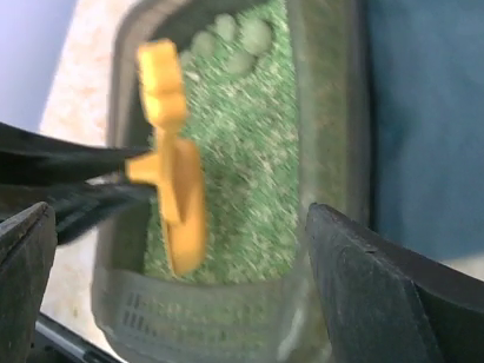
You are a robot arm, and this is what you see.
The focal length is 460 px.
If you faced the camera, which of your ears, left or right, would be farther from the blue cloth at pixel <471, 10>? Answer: right
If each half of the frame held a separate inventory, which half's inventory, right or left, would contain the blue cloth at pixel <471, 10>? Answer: right
